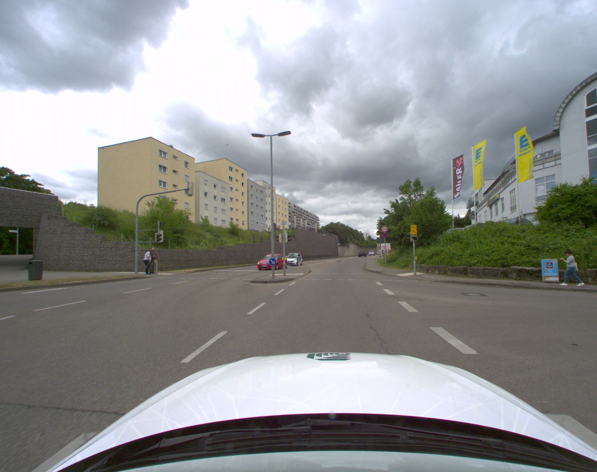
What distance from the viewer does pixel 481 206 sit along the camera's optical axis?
51.3m

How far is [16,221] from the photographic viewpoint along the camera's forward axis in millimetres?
23647

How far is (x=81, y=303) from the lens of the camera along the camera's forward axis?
8859mm

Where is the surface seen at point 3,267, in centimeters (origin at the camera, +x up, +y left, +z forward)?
(-247, 2258, 2288)

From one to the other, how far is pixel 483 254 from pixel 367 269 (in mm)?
8978

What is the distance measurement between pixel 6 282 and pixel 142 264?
29.8 ft

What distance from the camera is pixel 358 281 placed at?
13884mm

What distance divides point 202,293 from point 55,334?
16.1 ft

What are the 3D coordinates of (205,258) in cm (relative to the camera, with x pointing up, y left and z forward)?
(-231, 940, 2831)

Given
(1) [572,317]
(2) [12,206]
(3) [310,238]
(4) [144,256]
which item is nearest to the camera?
(1) [572,317]

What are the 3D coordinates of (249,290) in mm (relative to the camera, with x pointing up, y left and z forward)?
(-2179, 1915, 10741)

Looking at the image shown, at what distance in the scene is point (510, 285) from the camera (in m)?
11.3

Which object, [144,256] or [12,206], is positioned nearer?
[144,256]

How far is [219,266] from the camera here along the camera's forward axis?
27342 millimetres

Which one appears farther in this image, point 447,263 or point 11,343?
point 447,263

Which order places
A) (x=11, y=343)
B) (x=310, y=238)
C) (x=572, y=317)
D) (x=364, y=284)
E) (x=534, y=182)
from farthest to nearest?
1. (x=310, y=238)
2. (x=534, y=182)
3. (x=364, y=284)
4. (x=572, y=317)
5. (x=11, y=343)

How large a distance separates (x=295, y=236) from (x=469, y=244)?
3956 cm

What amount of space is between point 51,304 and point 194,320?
5724 millimetres

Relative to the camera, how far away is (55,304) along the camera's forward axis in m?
8.81

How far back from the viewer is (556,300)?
7.55 metres

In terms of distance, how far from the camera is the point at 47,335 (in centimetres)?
547

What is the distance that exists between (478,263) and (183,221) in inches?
1178

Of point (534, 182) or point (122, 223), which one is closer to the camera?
point (122, 223)
